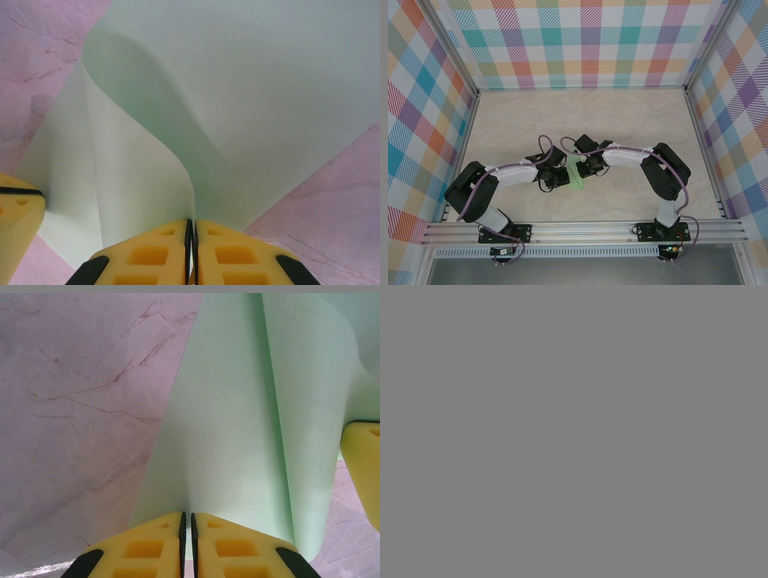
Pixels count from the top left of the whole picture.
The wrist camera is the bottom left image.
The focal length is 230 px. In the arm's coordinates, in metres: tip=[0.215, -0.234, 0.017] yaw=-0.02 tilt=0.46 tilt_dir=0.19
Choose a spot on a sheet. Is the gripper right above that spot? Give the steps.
Sheet: at (237, 424)
Where the gripper would land: (186, 520)
Offset right in the picture ≈ 0.021 m
Offset up in the picture ≈ 0.039 m
Picture right, in the arm's axes = (cos(yaw), sin(yaw)) = (cos(-0.02), sin(-0.02)) = (1.000, -0.020)
Picture up, in the arm's axes = (-sin(yaw), cos(yaw)) = (0.020, 1.000)
Move = offset right × picture right + offset up × picture up = 0.021 × (1.000, -0.020) + 0.039 × (0.020, 1.000) = (0.022, 0.039) m
Goal = tip + move = (0.215, -0.234) + (0.022, 0.039) = (0.237, -0.195) m
Distance to move = √(0.022² + 0.039²) = 0.045 m
Lined up (within 0.02 m)? 0.045 ≥ 0.02, so no
